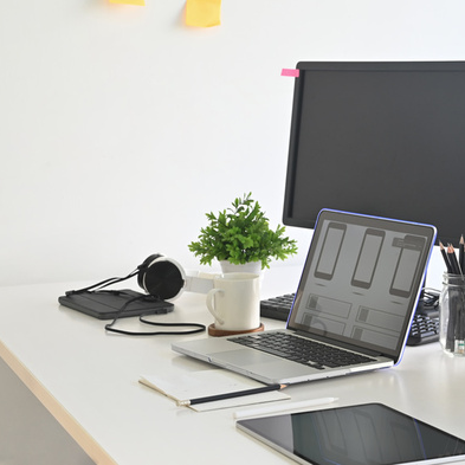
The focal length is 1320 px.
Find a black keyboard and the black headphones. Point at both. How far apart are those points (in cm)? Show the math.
Black keyboard: pixel (417, 329), depth: about 222.0 cm
Black headphones: pixel (155, 288), depth: about 243.6 cm
Gap in the image plane: about 47.3 cm
Depth gap = 243.6 - 222.0 = 21.6 cm
Straight-line distance = sqrt(gap in the image plane^2 + depth gap^2) = sqrt(47.3^2 + 21.6^2) = 52.0 cm
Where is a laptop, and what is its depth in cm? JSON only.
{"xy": [337, 304], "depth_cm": 215.2}
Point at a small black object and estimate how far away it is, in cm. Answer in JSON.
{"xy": [115, 303], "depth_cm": 240.9}
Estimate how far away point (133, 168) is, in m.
2.821
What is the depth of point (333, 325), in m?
2.141
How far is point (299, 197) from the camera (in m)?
2.569
